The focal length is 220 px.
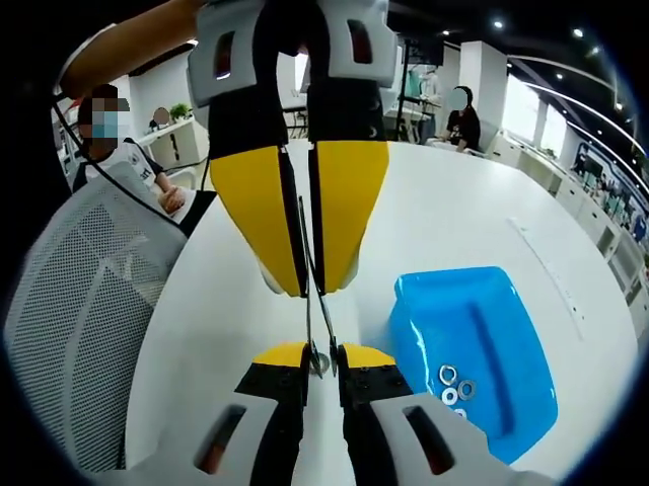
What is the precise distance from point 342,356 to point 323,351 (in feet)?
0.26

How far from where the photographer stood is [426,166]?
47.9cm

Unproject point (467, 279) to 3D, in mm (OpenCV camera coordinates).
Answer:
(126, 29, 160)

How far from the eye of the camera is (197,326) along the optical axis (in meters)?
0.17

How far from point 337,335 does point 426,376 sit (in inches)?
3.45

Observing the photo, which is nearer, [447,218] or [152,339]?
[152,339]

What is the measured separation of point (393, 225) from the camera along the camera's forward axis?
0.947ft

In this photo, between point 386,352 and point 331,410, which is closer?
point 331,410

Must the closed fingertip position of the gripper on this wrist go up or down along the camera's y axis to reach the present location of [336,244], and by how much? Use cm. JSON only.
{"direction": "up", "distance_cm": 6.3}

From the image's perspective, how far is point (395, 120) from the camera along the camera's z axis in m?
1.79

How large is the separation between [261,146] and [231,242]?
0.23 m

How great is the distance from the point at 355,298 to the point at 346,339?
4.4 cm

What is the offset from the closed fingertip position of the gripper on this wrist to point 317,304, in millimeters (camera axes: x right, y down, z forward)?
(-12, -9, 70)

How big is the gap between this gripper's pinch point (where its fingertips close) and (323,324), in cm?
5.5

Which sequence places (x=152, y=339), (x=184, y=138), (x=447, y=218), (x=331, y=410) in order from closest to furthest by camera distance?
(x=331, y=410) < (x=152, y=339) < (x=447, y=218) < (x=184, y=138)

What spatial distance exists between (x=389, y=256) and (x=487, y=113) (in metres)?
4.47

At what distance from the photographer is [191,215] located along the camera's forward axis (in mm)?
684

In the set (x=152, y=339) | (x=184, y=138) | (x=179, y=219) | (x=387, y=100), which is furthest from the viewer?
(x=184, y=138)

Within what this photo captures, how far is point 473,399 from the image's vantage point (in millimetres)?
113

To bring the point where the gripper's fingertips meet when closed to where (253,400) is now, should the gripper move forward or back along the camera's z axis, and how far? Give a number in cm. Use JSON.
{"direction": "back", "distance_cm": 7.0}

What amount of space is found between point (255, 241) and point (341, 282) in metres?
0.03

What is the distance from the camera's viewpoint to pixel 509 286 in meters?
0.14

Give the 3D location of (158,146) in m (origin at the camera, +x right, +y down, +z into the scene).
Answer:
(-2.763, -1.666, 2.418)

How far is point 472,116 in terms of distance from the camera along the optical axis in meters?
1.42

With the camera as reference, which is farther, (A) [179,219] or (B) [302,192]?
(A) [179,219]

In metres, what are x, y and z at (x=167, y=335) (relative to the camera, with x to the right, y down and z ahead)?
(-0.157, 0.087, 0.155)

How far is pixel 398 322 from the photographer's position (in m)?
0.16
